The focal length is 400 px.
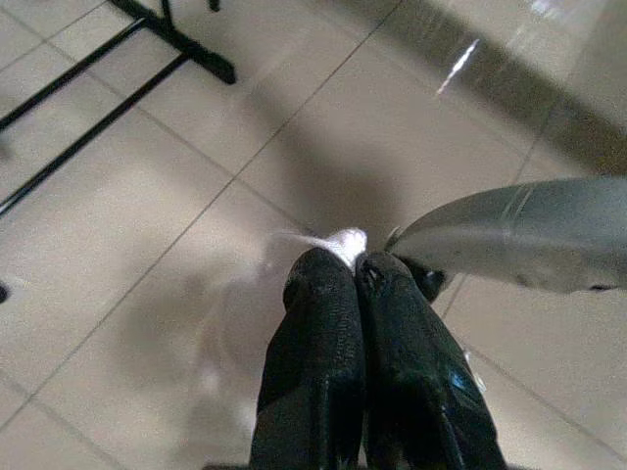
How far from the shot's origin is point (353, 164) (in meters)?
0.972

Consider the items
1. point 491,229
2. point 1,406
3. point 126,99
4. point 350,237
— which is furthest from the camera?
point 126,99

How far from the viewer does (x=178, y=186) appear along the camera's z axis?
2.820 ft

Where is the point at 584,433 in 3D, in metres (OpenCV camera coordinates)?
(0.583, 0.433, 0.880)

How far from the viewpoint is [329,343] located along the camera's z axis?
6.3cm

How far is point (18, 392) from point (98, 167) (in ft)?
1.465

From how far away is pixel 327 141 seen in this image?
3.192 ft

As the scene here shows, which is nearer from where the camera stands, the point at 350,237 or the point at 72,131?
the point at 350,237

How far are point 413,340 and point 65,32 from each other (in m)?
1.181

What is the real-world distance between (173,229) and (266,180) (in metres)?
0.226

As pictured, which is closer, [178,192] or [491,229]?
[491,229]

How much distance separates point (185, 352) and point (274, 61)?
2.434 feet

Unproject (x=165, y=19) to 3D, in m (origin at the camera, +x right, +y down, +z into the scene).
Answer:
(-0.361, -0.511, 0.931)

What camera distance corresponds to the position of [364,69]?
1086 millimetres

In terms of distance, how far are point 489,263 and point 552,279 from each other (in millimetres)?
59

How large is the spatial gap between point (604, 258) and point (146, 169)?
831 mm

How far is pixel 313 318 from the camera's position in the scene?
6.8 centimetres

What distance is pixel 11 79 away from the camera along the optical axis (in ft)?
2.866

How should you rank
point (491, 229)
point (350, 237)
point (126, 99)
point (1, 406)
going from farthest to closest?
point (126, 99) > point (1, 406) > point (491, 229) > point (350, 237)

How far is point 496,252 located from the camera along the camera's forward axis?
1.221 ft

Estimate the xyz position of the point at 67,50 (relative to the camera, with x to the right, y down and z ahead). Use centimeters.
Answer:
(-58.9, -43.5, 92.6)

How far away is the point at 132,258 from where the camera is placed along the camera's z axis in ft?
2.620

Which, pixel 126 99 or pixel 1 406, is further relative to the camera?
pixel 126 99
